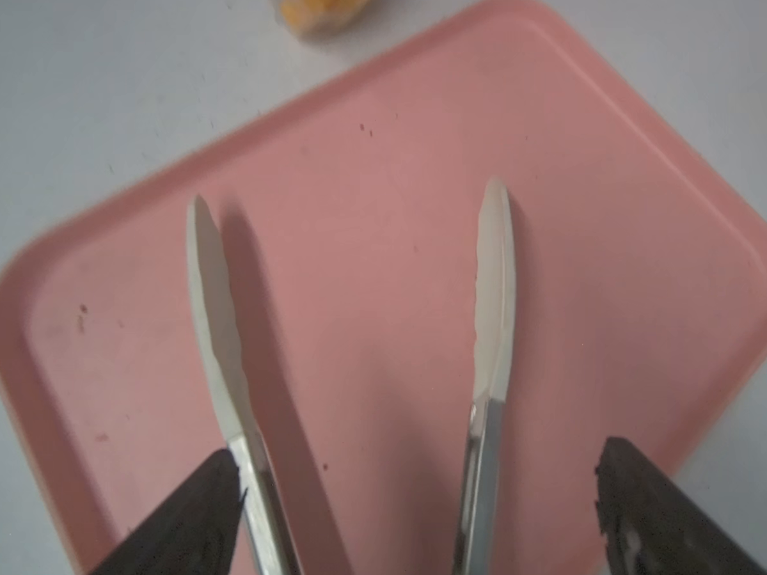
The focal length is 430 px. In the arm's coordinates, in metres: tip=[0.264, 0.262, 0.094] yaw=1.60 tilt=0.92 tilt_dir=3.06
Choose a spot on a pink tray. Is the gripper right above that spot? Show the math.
Pink tray: at (644, 239)
Spot straight below the gripper: (368, 463)
Gap right in the picture ~ 0.140 m
Gap up in the picture ~ 0.097 m
Picture right, in the arm's axes = (cos(yaw), sin(yaw)) = (cos(1.60), sin(1.60)) = (-0.029, 1.000)
Picture up, in the arm's axes = (-sin(yaw), cos(yaw)) = (-1.000, -0.029)
Move = gap right * picture right + gap up * picture up = 0.140 * (-0.029, 1.000) + 0.097 * (-1.000, -0.029) = (-0.101, 0.137) m
New position = tip + move = (0.264, 0.262) + (-0.101, 0.137) = (0.163, 0.399) m
Distance to move = sqrt((-0.101)**2 + 0.137**2) = 0.170 m
Lined up (within 0.02 m)? 0.170 >= 0.02, so no
